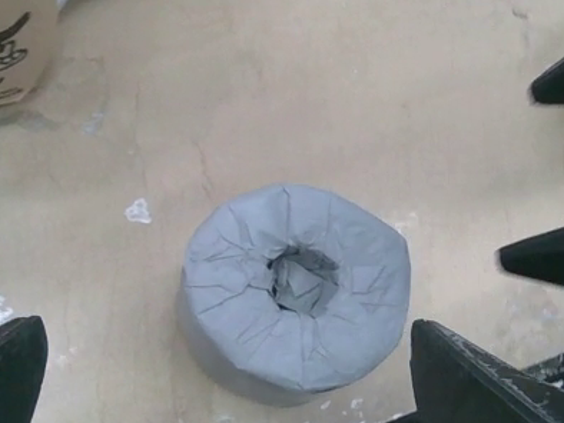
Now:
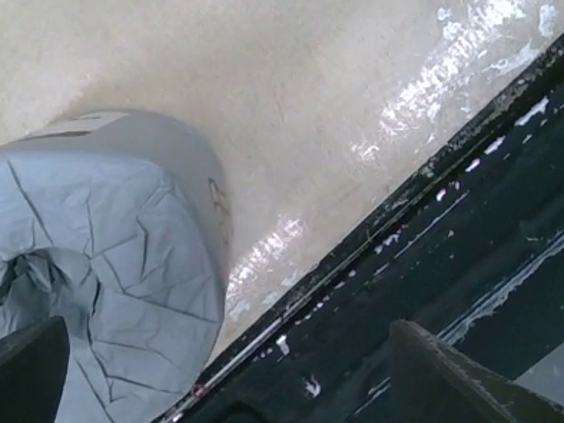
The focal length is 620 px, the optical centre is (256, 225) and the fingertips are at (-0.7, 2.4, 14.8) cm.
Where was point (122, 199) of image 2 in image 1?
[379, 243]
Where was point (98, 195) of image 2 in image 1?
[367, 234]
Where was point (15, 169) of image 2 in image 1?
[331, 199]
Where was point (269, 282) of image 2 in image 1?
[339, 422]
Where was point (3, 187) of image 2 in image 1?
[318, 204]
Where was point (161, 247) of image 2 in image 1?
[388, 278]
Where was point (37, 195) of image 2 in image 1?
[334, 217]
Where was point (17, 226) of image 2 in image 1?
[312, 228]
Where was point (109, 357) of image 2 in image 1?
[321, 330]
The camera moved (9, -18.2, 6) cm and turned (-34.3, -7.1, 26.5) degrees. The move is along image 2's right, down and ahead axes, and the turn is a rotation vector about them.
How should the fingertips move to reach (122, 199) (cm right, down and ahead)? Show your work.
Same point in image 1: (379, 243)
Lens distortion: small
Corrected for the turn = (379, 243) rotated by (34.3, 7.1, -26.5) degrees = (390, -265)
Shift in y = -265 - 199 = -464 px
Pixels from centre = -265 - 225 = -490 px
Depth = (focal length * move down - pixels from centre * move ahead) / shift = (620 * (-18.2) - (-490) * 6) / (-464) = (-11284 - (-2940)) / (-464) = -8344 / (-464) = 18.0 cm
Right of the camera = (x - centre x) * depth / focal length = (122 - 256) * 18.0 / 620 = -3.9 cm
Down from the camera = (y - centre y) * depth / focal length = (199 - 225) * 18.0 / 620 = -0.8 cm
Offset = (right, down, depth) - fingertips = (-3.9, -0.8, 18.0) - (-0.7, 2.4, 14.8) = (-3.2, -3.2, 3.2) cm
Between the fingers? no
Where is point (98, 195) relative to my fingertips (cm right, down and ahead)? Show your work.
Same point in image 1: (367, 234)
Lens distortion: small
Corrected for the turn = (367, 234) rotated by (34.3, 7.1, -26.5) degrees = (372, -270)
Shift in y = -270 - 195 = -465 px
Pixels from centre = -270 - 225 = -495 px
Depth = (focal length * move down - pixels from centre * move ahead) / shift = (620 * (-18.2) - (-495) * 6) / (-465) = (-11284 - (-2970)) / (-465) = -8314 / (-465) = 17.9 cm
Right of the camera = (x - centre x) * depth / focal length = (98 - 256) * 17.9 / 620 = -4.6 cm
Down from the camera = (y - centre y) * depth / focal length = (195 - 225) * 17.9 / 620 = -0.9 cm
Offset = (right, down, depth) - fingertips = (-4.6, -0.9, 17.9) - (-0.7, 2.4, 14.8) = (-3.9, -3.3, 3.1) cm
Between the fingers? no
